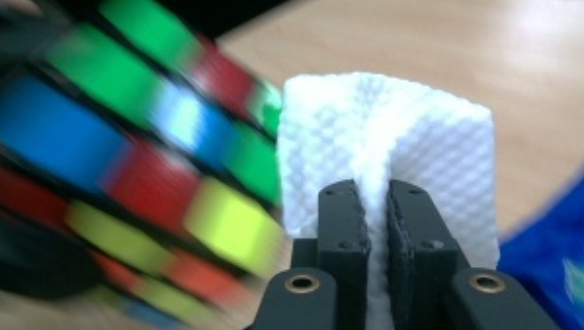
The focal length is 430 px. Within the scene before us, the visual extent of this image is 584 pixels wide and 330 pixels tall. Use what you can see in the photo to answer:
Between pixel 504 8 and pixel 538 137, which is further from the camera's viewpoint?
pixel 504 8

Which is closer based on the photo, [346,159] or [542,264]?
[346,159]

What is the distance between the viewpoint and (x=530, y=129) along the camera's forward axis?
276 millimetres

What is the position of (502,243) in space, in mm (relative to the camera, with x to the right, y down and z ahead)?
(100, 37, 190)

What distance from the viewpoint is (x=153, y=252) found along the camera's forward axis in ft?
0.342

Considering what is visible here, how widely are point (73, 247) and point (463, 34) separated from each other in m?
0.402

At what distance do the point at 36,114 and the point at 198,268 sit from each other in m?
0.049

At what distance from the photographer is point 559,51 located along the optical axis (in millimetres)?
341

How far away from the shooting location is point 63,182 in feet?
0.308

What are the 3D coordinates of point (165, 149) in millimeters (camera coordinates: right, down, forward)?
(-31, -4, 108)

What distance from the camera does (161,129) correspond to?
4.29 inches

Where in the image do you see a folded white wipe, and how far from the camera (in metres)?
(381, 153), 0.103 metres

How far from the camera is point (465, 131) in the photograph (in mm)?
106

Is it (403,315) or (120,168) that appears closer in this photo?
(403,315)

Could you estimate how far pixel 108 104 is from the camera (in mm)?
105

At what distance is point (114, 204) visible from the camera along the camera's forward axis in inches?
3.82

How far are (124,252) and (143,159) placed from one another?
2.3 centimetres
